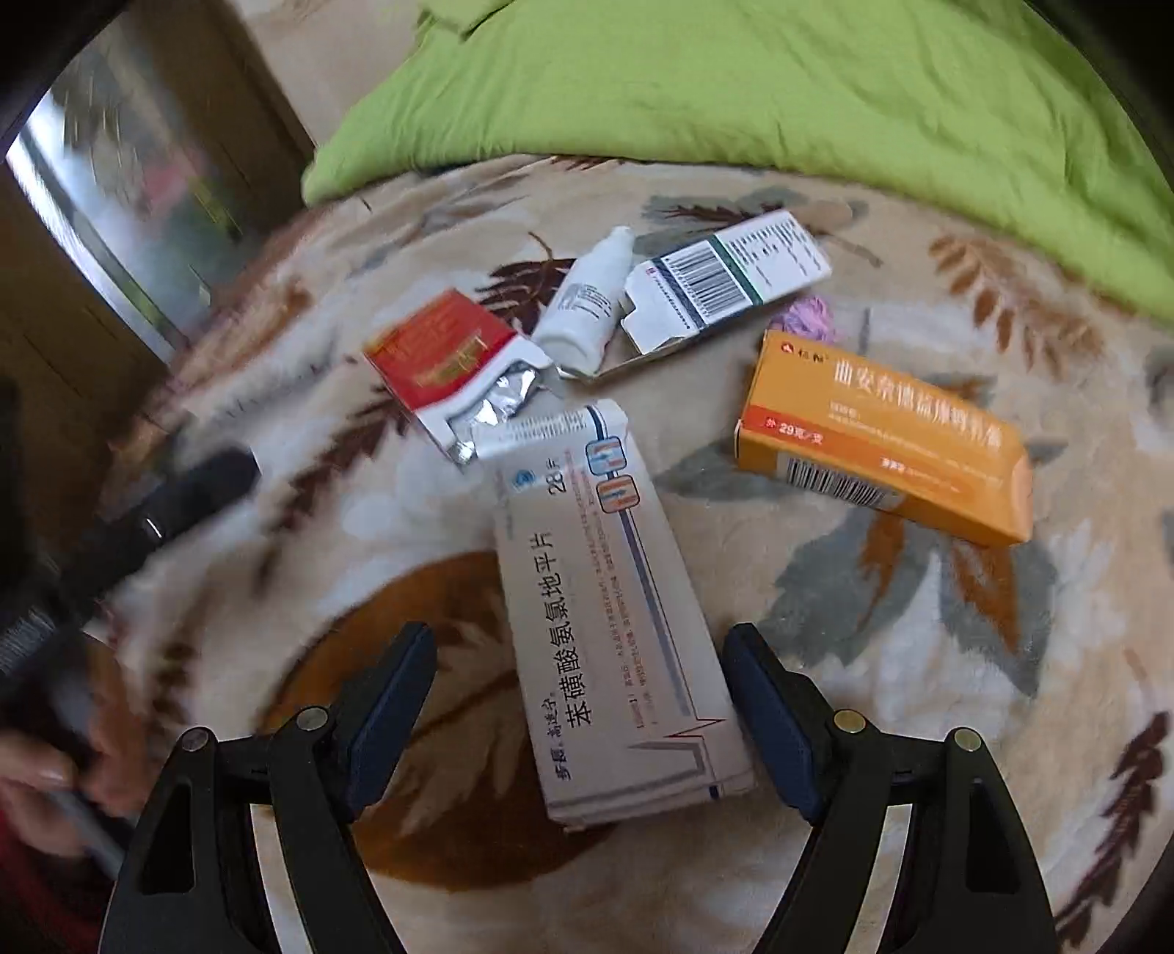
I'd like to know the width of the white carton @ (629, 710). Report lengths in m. I'd estimate 0.048 m.
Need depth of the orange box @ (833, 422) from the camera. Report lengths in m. I'd say 0.117 m.
